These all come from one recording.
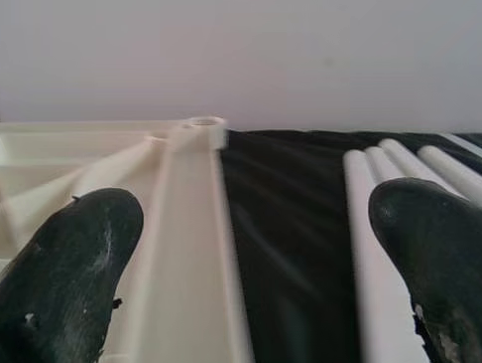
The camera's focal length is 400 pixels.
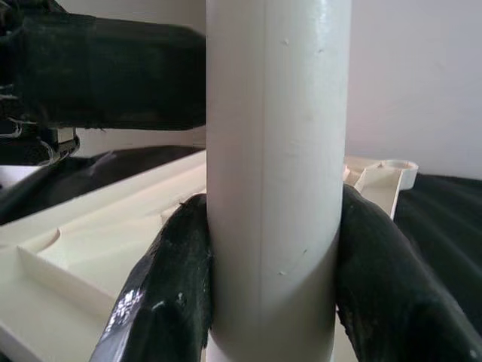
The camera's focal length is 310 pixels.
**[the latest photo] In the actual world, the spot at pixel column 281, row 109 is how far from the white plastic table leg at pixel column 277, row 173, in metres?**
The distance is about 0.013 m.

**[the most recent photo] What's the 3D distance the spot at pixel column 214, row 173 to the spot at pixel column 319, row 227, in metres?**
The distance is about 0.026 m.

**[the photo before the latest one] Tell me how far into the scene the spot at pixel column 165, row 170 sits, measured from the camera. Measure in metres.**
0.391 m or so.

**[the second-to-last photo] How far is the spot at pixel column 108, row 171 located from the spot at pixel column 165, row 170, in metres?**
It's about 0.058 m.

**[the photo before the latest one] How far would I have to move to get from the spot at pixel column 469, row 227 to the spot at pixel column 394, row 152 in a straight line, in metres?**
About 0.434 m, straight-line.

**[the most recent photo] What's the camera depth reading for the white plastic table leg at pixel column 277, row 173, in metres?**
That's 0.062 m.

